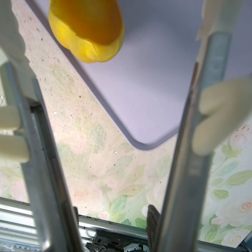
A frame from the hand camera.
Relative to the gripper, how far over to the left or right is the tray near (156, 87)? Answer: right 6.9 centimetres
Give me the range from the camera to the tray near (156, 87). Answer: approx. 20.5 centimetres
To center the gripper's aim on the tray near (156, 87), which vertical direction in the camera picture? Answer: up
